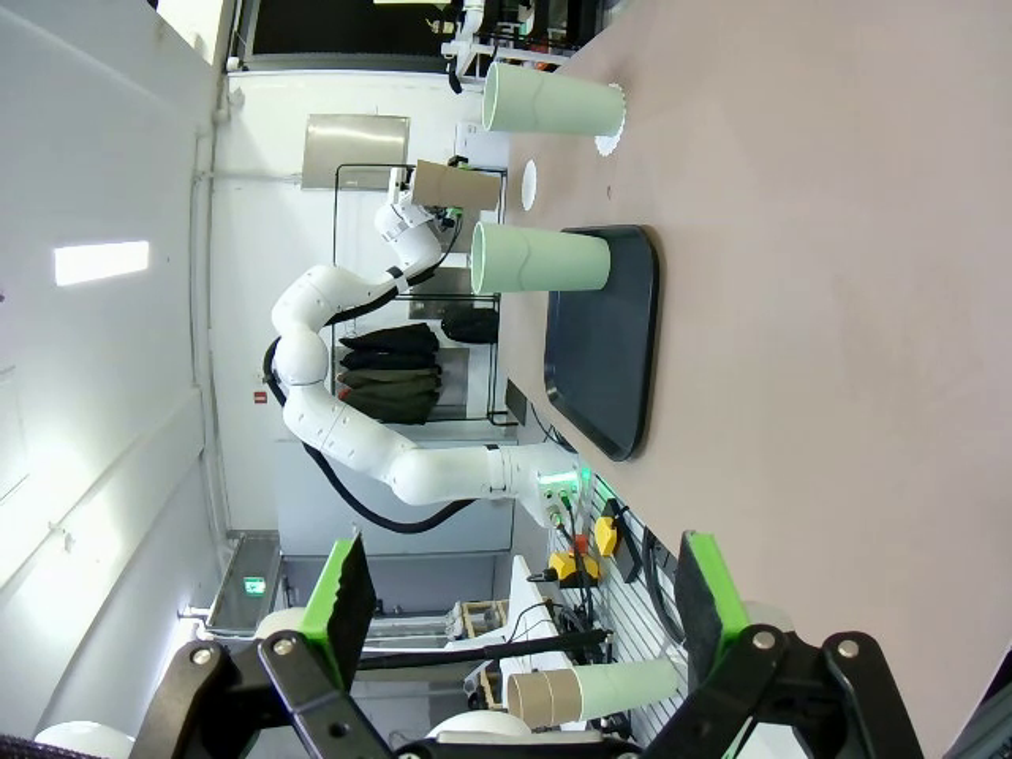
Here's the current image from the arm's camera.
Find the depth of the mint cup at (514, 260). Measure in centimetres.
63.4
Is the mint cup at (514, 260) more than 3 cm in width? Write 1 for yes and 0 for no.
1
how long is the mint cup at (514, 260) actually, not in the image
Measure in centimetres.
16.9
